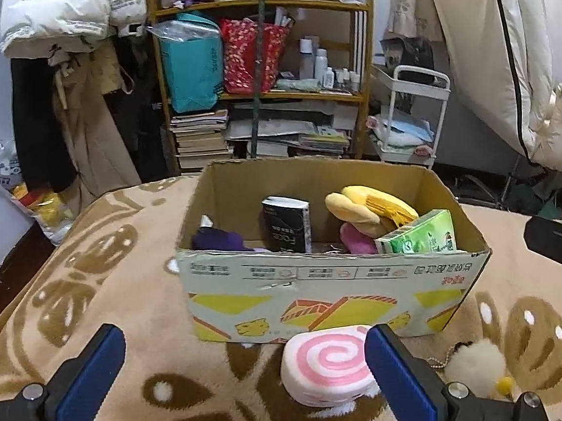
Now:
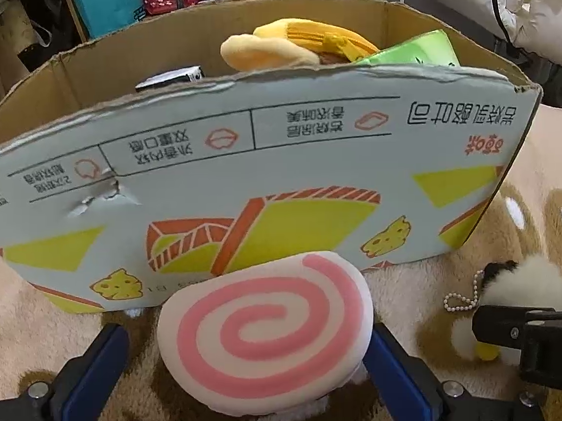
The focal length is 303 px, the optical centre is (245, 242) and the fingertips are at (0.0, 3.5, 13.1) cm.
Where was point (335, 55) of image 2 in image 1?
[388, 219]
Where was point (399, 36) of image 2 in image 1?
[425, 202]
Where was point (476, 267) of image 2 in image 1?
[450, 344]
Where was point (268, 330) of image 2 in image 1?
[339, 357]
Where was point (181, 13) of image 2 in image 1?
[300, 162]
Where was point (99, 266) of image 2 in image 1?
[252, 315]
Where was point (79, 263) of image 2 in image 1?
[241, 311]
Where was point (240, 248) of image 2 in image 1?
[327, 318]
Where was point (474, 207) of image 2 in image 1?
[447, 309]
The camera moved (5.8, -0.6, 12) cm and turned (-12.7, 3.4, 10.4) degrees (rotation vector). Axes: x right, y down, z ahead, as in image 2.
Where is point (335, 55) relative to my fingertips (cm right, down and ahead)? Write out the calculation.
Same point in image 1: (388, 219)
Lens distortion: too large to triangulate
Depth ≈ 12.1 cm
Right of the camera ≈ 4.3 cm
Down from the camera ≈ -9.0 cm
Offset = (right, down, depth) - fingertips = (4.3, -9.0, 12.1) - (0.0, 3.5, 13.1) = (4.3, -12.5, -1.0) cm
If I closed now, would that point be between the fingertips? no
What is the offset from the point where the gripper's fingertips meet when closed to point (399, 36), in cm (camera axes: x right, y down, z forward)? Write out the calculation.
Same point in image 1: (425, 202)
Lens distortion: too large to triangulate
Depth ≈ 15.2 cm
Right of the camera ≈ 10.5 cm
Down from the camera ≈ -14.1 cm
Offset = (right, down, depth) - fingertips = (10.5, -14.1, 15.2) - (0.0, 3.5, 13.1) = (10.5, -17.6, 2.1) cm
If I closed now, would that point be between the fingertips? no
